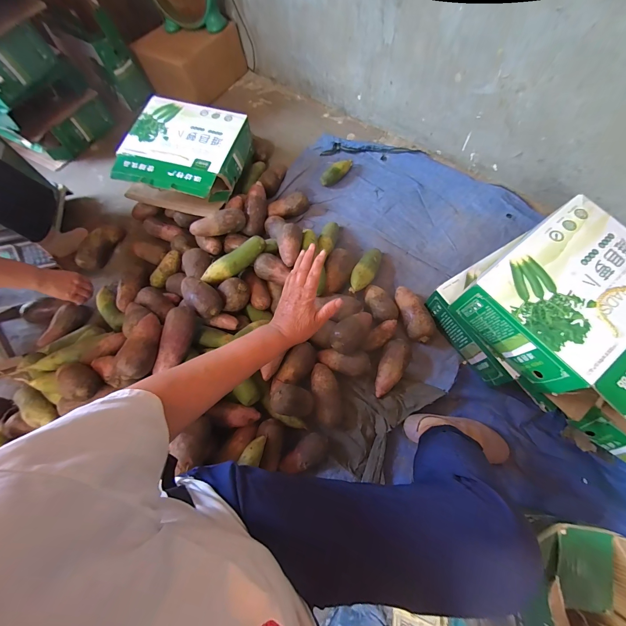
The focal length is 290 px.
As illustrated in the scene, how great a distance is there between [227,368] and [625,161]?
1.078 m

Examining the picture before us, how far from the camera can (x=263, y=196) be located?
95.0 cm

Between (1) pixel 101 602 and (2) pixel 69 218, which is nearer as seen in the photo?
(1) pixel 101 602

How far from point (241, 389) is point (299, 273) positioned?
1.131 feet

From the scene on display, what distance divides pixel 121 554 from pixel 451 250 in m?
0.980

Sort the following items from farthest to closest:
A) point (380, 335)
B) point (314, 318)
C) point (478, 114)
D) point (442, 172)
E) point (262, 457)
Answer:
point (442, 172), point (478, 114), point (380, 335), point (262, 457), point (314, 318)

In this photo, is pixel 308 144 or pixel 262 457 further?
pixel 308 144

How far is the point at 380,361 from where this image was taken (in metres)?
0.765

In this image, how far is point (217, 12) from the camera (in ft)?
3.638

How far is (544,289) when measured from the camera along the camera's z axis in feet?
1.846

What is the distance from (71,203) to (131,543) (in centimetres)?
133.6

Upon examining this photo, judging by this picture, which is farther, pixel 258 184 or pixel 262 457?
pixel 258 184

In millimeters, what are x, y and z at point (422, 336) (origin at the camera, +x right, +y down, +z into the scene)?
(288, 63, 767)

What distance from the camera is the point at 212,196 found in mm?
929

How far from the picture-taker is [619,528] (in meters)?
0.607

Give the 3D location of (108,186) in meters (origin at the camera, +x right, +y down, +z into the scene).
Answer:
(-0.809, -0.501, 1.155)

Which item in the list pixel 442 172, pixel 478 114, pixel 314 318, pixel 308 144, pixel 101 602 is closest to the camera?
pixel 101 602

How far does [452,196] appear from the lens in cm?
98.3

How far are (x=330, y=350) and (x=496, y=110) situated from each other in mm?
844

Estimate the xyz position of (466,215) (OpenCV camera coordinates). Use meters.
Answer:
(0.491, -0.311, 0.934)

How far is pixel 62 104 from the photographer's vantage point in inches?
41.98

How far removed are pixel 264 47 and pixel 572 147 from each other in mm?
1177

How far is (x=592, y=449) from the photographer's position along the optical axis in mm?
684
